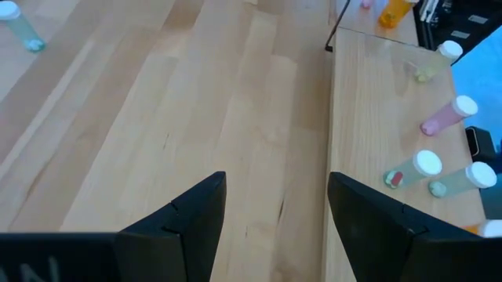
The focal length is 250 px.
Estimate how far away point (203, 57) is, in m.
0.405
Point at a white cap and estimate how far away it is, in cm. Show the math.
Pixel: (427, 164)
Edge pixels: (418, 152), (436, 174)
Apparent size = sqrt((436 - 418)**2 + (174 - 152)**2) = 28 px
Physical size ~ 2.7 cm
Depth = focal length * physical size / apparent size = 250 * 2.7 / 28 = 24.1 cm
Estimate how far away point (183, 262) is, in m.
0.065
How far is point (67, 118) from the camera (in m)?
0.328
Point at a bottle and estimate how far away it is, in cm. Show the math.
Pixel: (460, 108)
Edge pixels: (443, 106), (452, 124)
Apparent size = sqrt((452 - 443)**2 + (124 - 106)**2) = 20 px
Physical size ~ 2.4 cm
Depth = focal length * physical size / apparent size = 250 * 2.4 / 20 = 30.0 cm
